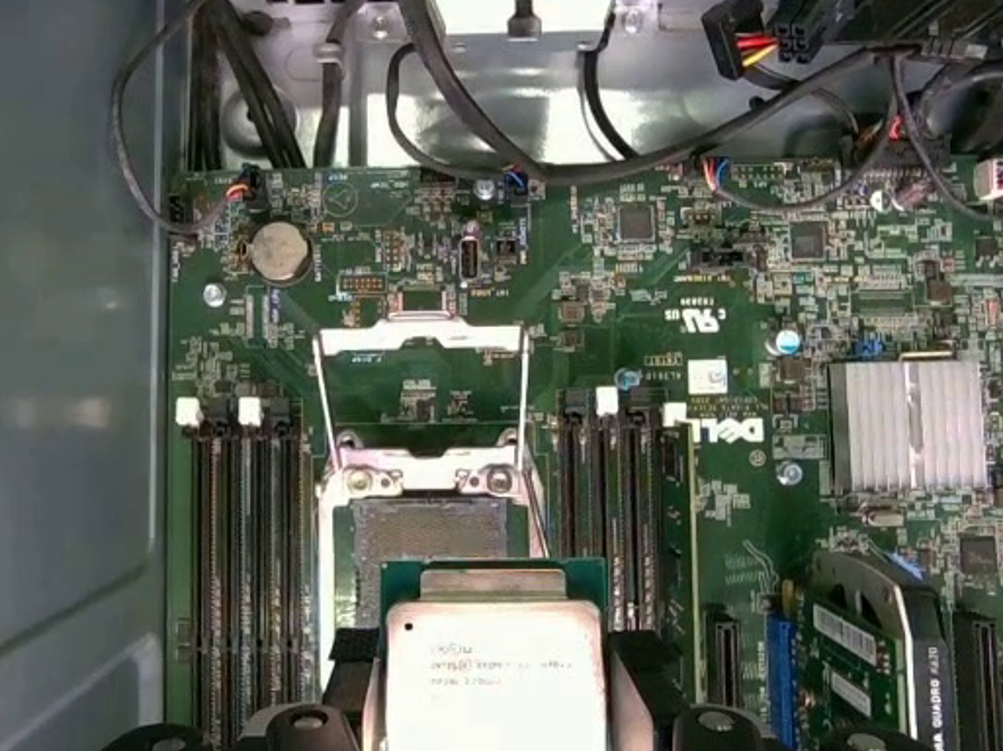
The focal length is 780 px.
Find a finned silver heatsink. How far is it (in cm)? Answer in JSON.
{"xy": [908, 417], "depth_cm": 24.8}
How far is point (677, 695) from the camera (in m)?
0.12
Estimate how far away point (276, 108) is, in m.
0.28
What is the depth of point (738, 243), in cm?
26.5
